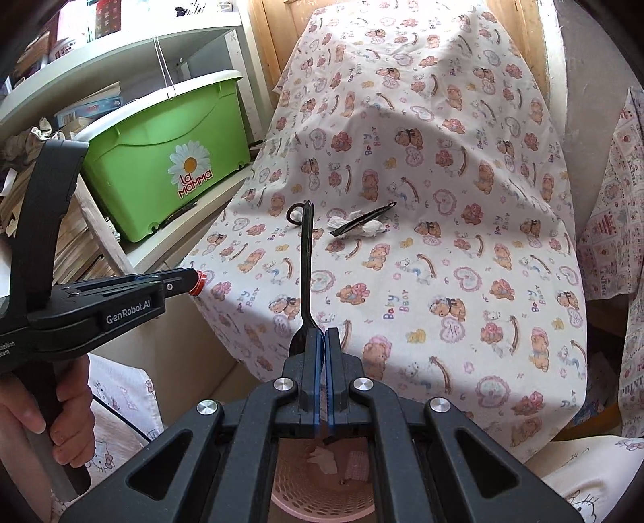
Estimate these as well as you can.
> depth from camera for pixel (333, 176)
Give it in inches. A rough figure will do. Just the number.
14
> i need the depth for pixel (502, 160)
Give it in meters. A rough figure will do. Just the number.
0.25
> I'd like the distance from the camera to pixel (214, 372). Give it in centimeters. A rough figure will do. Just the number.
61
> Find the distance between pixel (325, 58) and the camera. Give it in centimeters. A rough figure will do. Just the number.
33
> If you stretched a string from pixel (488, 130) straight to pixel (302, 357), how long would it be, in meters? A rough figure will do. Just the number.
0.37
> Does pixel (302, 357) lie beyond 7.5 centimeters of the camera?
Yes
